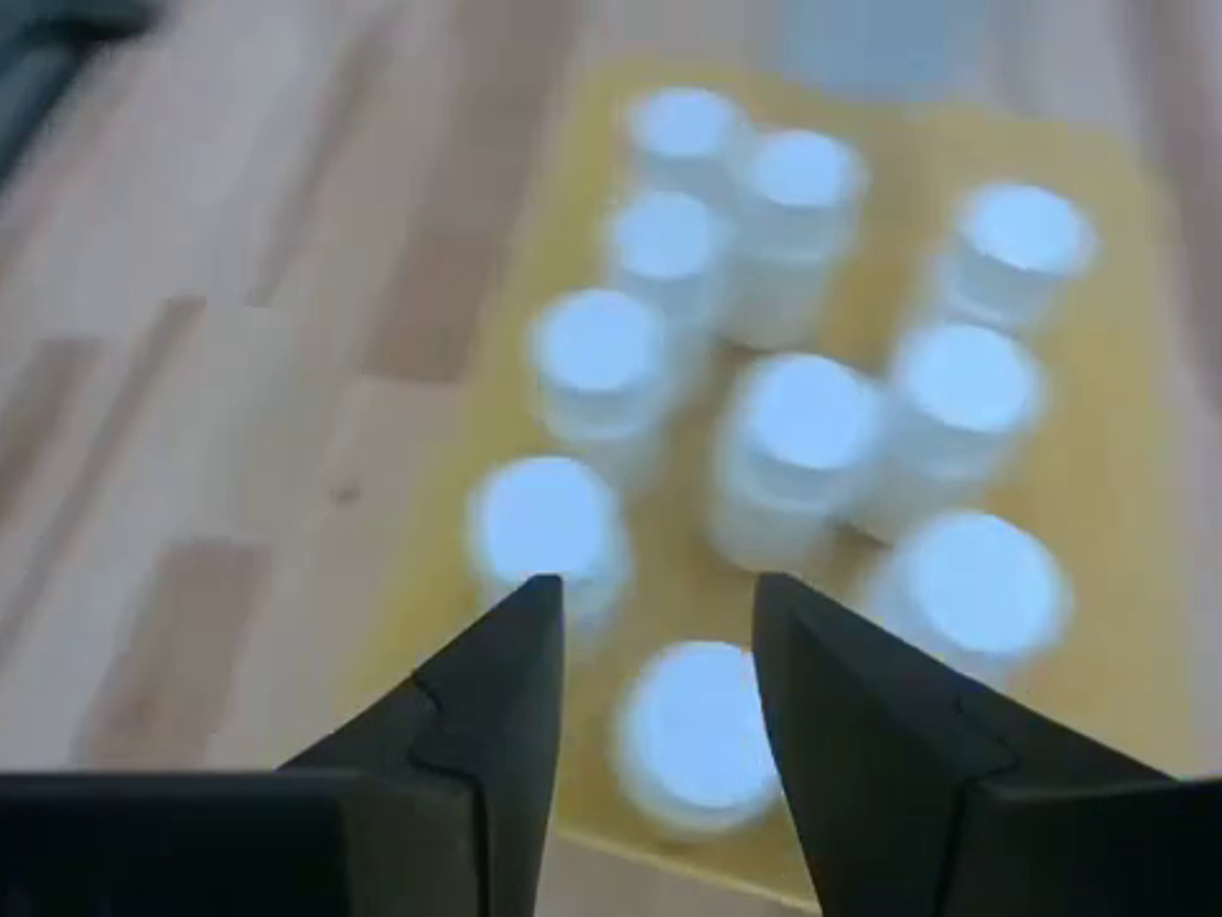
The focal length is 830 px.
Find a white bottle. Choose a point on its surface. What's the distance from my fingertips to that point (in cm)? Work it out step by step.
Where the fingertips would meet: pixel (662, 605), depth ≈ 10.9 cm
White bottle: pixel (693, 762), depth ≈ 17.5 cm
Forward = object depth − fingertip depth = 17.5 − 10.9 = 6.6 cm
Right of the fingertips ≈ 1.3 cm
Down from the fingertips ≈ 4.5 cm
Straight-line distance = √(forward² + right² + down²) = √(6.6² + 1.3² + 4.5²) = 8.1 cm
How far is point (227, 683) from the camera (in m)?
0.257
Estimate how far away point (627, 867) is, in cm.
22.9
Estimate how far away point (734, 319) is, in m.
0.300
